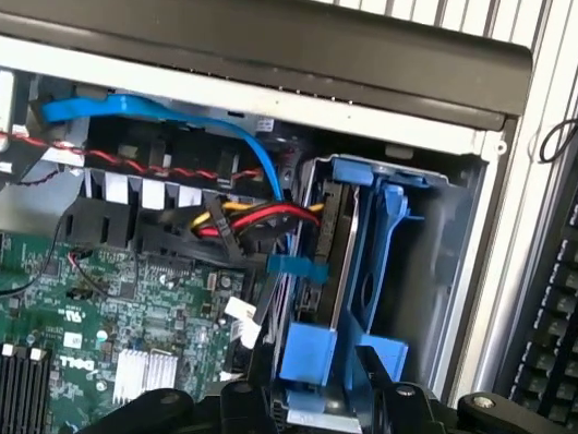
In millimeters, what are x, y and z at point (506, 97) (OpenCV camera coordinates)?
(84, -46, 169)

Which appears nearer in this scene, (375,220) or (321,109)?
(321,109)

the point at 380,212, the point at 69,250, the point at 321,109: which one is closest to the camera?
the point at 321,109

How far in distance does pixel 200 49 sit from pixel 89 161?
0.108m

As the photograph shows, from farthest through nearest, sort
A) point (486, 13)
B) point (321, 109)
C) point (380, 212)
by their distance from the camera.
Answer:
point (486, 13) → point (380, 212) → point (321, 109)

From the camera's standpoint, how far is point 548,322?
32.9 centimetres

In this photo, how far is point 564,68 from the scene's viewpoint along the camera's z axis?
1.128 ft

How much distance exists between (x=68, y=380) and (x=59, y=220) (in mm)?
126

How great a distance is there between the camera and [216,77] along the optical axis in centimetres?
16.6

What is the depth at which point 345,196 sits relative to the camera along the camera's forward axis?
0.625ft

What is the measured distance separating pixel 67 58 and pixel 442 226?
0.181 m

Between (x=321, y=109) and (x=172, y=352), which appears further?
(x=172, y=352)

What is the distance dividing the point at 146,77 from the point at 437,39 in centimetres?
11.2

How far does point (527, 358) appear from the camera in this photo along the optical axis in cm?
33.7

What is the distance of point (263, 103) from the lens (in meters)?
0.167

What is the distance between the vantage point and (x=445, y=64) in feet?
0.548

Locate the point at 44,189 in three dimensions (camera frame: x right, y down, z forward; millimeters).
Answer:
(-186, -21, 322)

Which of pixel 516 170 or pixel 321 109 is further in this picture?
pixel 516 170

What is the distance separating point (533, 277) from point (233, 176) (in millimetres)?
272

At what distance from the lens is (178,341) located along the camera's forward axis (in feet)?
1.079

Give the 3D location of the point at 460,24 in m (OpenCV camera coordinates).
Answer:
(0.133, -0.149, 0.340)

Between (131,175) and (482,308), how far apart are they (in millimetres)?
300

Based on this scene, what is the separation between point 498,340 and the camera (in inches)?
14.48
